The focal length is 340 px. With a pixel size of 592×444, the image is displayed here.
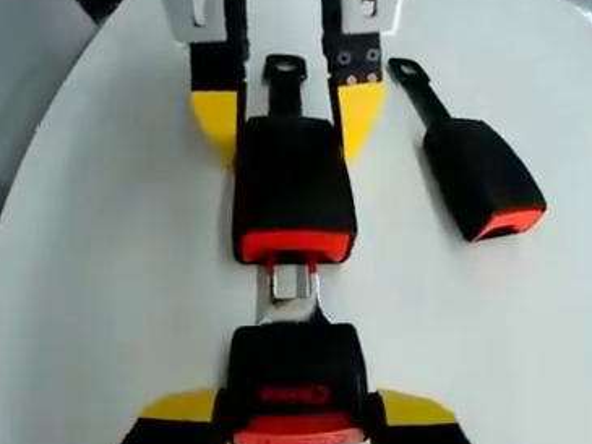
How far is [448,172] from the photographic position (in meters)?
0.173

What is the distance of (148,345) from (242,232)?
0.064 metres

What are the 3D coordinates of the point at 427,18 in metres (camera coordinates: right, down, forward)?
(0.144, -0.224, 0.309)

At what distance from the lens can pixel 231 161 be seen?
174 millimetres

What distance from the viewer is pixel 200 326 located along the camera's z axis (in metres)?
0.137

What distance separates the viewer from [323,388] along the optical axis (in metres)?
0.106

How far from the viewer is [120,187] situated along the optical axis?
0.168m

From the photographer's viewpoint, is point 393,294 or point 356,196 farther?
point 356,196

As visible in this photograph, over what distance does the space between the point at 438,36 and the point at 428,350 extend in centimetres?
29.9

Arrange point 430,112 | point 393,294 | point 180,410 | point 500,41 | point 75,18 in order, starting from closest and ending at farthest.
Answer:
point 180,410
point 393,294
point 430,112
point 75,18
point 500,41

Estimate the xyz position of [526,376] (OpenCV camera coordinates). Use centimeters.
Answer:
(12.1, 7.8, 13.6)

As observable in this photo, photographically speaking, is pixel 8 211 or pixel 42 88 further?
pixel 42 88

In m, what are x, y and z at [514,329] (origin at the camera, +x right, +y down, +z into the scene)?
(0.116, 0.055, 0.148)

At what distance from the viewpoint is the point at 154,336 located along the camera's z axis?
5.22 inches

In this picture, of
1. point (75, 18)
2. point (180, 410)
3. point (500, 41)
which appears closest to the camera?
point (180, 410)

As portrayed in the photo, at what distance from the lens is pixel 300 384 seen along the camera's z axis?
0.349 feet

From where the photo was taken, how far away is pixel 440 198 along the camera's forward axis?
0.183 metres

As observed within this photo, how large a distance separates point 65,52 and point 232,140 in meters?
0.219

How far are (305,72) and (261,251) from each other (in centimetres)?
14.1

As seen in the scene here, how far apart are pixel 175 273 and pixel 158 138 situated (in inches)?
3.39

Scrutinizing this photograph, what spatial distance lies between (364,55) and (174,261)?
12.6 cm

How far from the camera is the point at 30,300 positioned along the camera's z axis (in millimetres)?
131
